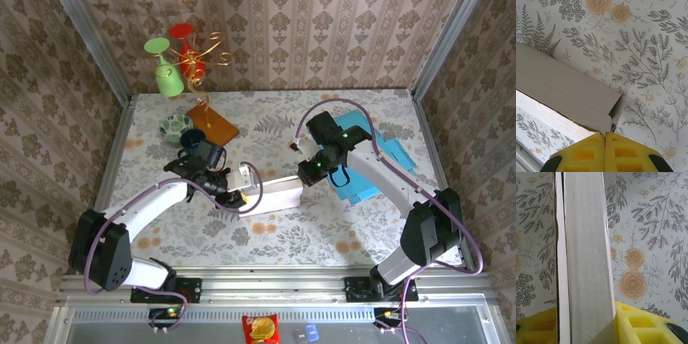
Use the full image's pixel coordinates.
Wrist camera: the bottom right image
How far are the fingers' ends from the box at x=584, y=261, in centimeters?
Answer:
Estimated at 3.8 cm.
